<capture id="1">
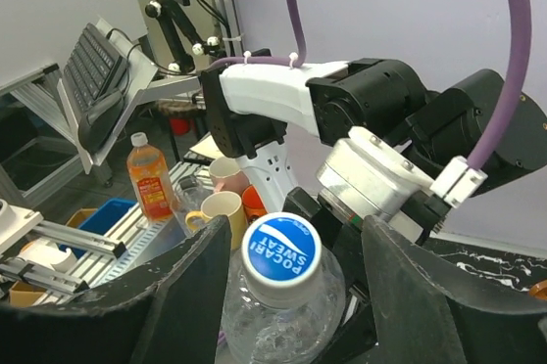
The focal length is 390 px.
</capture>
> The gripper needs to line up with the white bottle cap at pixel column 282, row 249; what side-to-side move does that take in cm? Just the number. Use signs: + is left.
+0.4
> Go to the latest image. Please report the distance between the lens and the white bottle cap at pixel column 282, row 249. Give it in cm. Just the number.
13.7
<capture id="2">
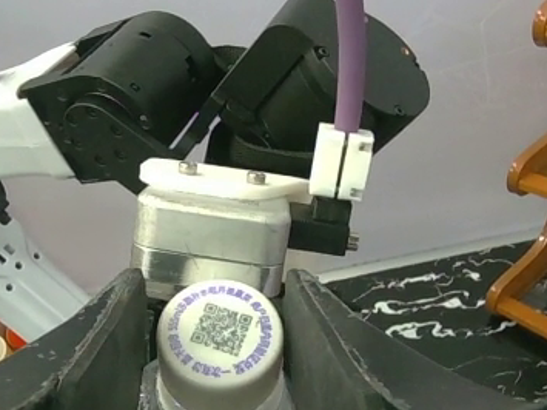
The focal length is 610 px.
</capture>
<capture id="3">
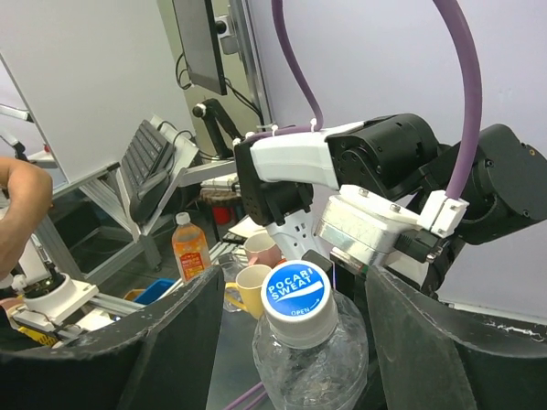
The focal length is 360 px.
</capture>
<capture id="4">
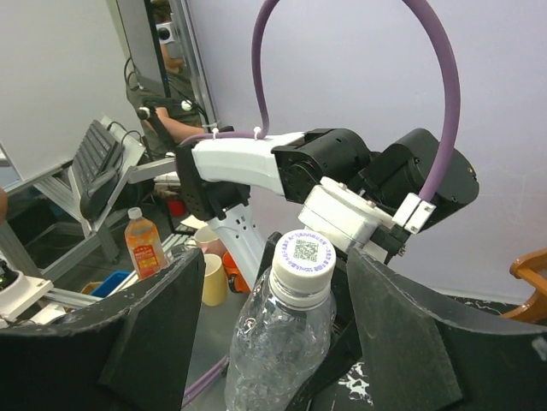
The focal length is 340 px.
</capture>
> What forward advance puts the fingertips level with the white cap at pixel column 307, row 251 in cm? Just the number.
0.6
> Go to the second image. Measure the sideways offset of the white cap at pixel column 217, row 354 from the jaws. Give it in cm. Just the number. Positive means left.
-0.2
